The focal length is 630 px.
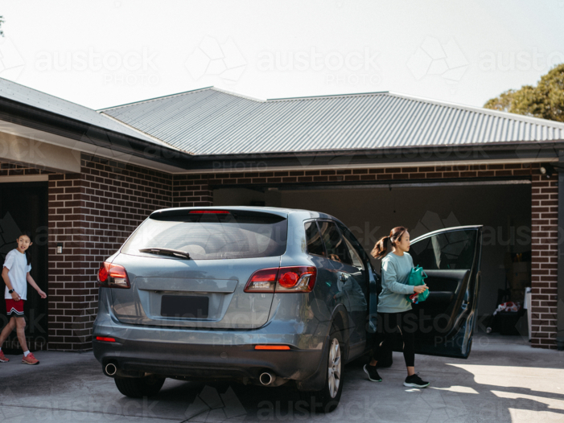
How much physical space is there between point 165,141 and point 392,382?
226 inches

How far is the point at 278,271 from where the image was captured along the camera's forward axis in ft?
14.5

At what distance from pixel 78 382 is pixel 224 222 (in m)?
2.58

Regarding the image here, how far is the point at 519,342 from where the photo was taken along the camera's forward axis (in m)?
9.62

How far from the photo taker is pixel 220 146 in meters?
10.1

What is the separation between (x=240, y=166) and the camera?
31.2 feet

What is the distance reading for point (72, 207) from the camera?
8.09 meters

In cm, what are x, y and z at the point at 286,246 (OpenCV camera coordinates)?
(3, 25, 456)

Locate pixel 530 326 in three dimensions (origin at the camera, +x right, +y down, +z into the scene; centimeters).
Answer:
(342, 159, 885)

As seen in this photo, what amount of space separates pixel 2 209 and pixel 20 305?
207cm

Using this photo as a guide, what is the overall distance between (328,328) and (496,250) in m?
11.0

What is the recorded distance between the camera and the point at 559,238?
8712 millimetres

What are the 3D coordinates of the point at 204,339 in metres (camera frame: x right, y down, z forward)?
(-0.53, 0.87, 4.35)

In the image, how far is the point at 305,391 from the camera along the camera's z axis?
4.79 metres

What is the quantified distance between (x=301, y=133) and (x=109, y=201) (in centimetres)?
353

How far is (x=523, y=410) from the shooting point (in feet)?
17.3

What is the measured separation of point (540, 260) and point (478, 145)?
72.9 inches

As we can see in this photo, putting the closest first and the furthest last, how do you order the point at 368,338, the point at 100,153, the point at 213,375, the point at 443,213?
the point at 213,375
the point at 368,338
the point at 100,153
the point at 443,213

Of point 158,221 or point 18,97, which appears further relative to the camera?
point 18,97

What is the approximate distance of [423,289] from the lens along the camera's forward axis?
588cm

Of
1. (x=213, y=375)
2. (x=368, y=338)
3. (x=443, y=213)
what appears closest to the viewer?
(x=213, y=375)

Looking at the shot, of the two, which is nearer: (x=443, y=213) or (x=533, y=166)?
(x=533, y=166)

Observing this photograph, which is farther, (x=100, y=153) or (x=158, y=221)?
(x=100, y=153)
